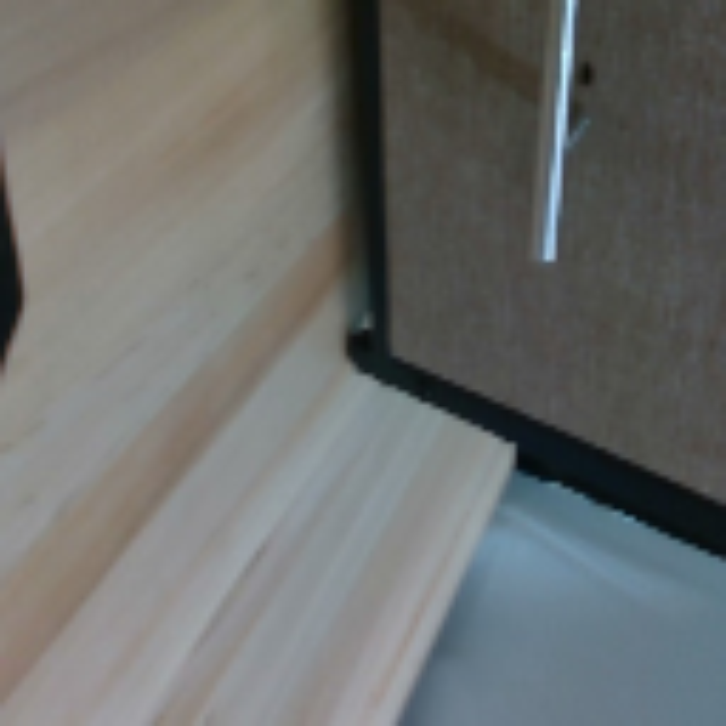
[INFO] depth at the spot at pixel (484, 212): 33 cm
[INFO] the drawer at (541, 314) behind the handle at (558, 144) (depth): 6 cm
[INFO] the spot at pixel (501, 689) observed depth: 65 cm
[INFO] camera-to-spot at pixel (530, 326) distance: 34 cm
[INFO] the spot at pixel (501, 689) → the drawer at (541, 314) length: 40 cm
